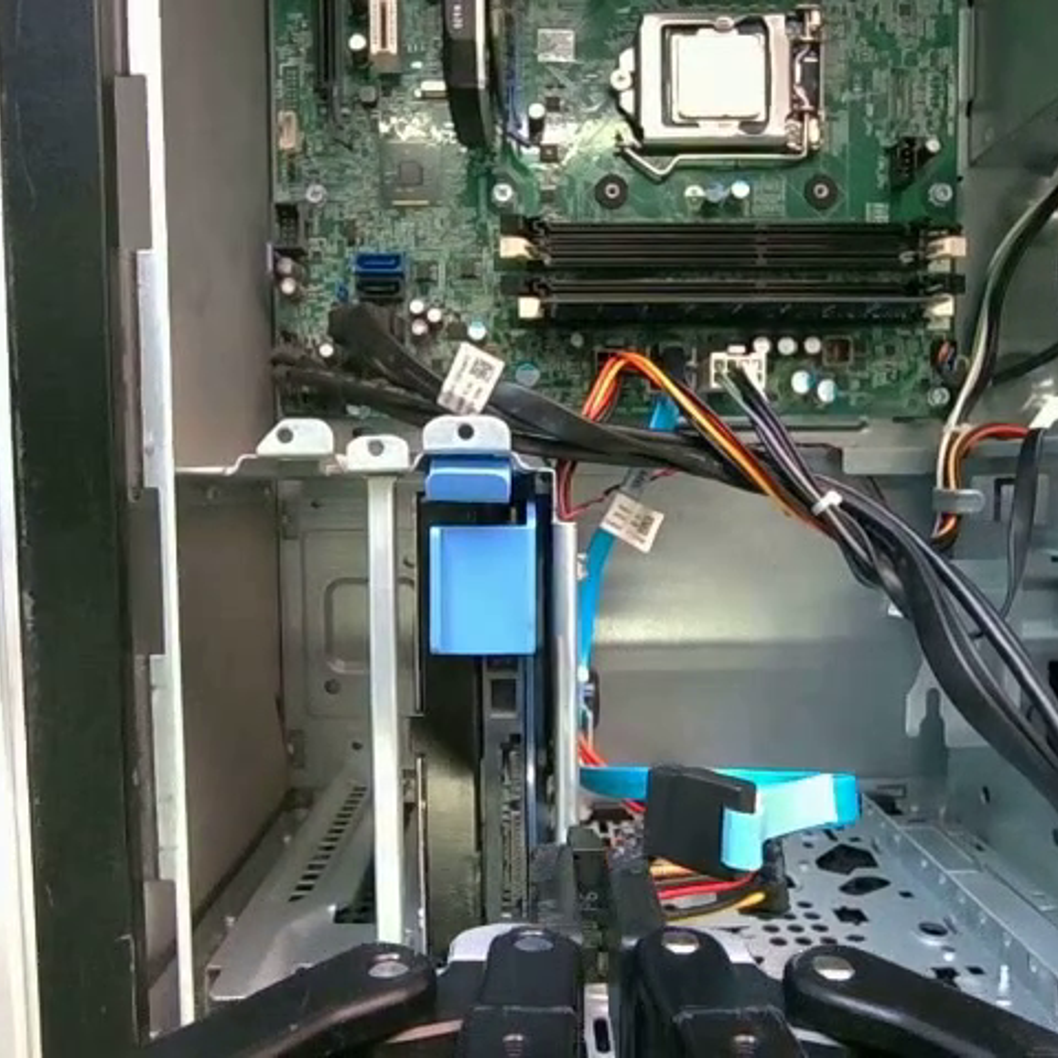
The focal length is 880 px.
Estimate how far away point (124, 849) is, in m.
0.16
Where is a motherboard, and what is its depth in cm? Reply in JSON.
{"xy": [554, 186], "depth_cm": 30.8}
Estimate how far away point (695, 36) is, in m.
0.30
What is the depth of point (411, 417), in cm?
25.8
